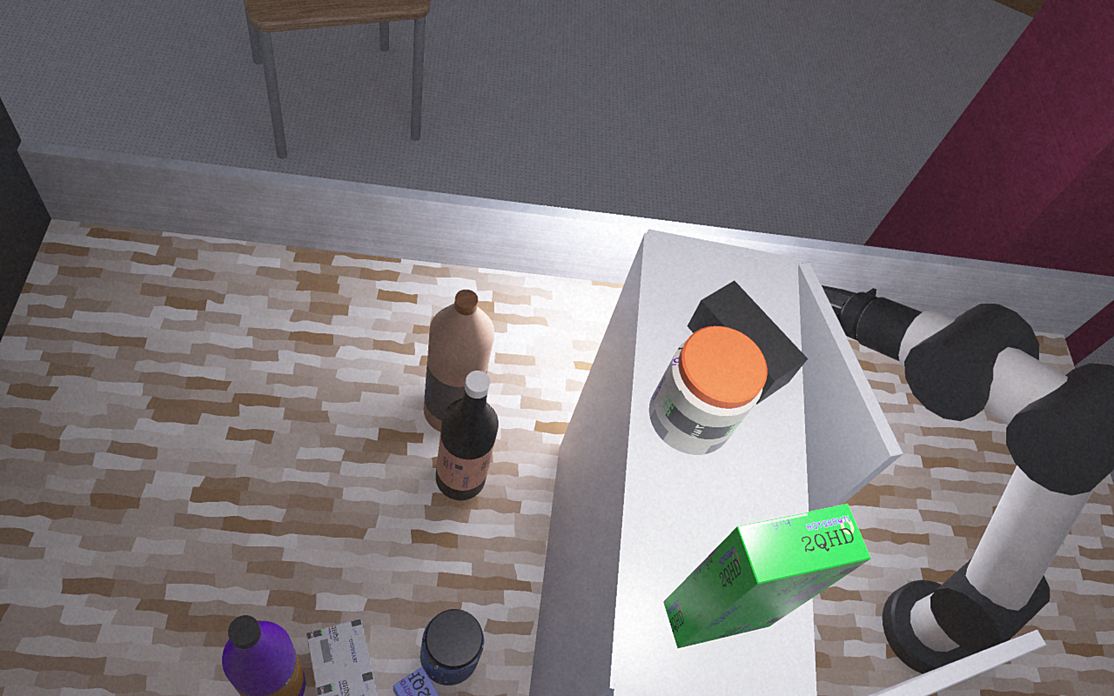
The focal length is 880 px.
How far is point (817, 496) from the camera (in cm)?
96.8
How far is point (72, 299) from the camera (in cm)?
137.8
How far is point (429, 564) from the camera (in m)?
1.255
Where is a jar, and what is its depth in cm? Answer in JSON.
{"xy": [452, 646], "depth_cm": 110.0}
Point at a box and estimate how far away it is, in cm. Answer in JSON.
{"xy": [764, 574], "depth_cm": 55.5}
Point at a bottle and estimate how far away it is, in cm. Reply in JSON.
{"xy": [262, 659], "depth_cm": 94.0}
